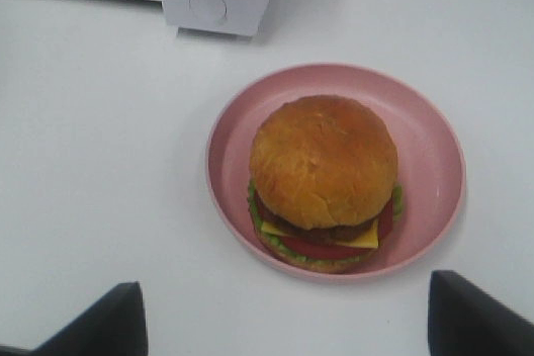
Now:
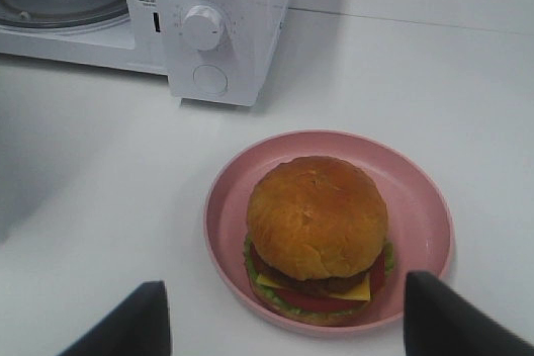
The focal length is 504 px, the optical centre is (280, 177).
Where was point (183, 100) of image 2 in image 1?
[180, 30]
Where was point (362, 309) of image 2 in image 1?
[369, 256]
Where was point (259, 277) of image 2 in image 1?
[263, 225]
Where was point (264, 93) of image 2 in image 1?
[267, 20]
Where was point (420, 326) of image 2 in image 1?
on the gripper
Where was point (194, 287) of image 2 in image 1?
[197, 232]
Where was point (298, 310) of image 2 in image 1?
[304, 258]
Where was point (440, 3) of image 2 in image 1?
out of view
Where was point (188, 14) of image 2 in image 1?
out of view
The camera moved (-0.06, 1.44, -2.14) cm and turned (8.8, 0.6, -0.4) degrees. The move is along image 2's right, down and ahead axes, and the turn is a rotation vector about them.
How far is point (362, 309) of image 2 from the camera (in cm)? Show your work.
In image 1: (369, 256)
Lens distortion: small
Corrected for the turn = (369, 256) rotated by (-8.8, -0.6, 0.4) degrees = (366, 338)
Shift in y = 338 − 309 = 29 px
Pixels from centre = 338 − 177 = 161 px
Depth = (focal length × move down − pixels from centre × move ahead) ÷ shift = (504 × 1.44 − 161 × (-2.14)) ÷ 29 = (725.76 − (-344.54)) ÷ 29 = 1070.3 ÷ 29 = 36.9 cm
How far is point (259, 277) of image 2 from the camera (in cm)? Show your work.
In image 1: (263, 225)
Lens distortion: small
Corrected for the turn = (263, 225) rotated by (-8.8, -0.6, 0.4) degrees = (257, 305)
Shift in y = 305 − 277 = 28 px
Pixels from centre = 305 − 177 = 128 px
Depth = (focal length × move down − pixels from centre × move ahead) ÷ shift = (504 × 1.44 − 128 × (-2.14)) ÷ 28 = (725.76 − (-273.92)) ÷ 28 = 999.68 ÷ 28 = 35.7 cm
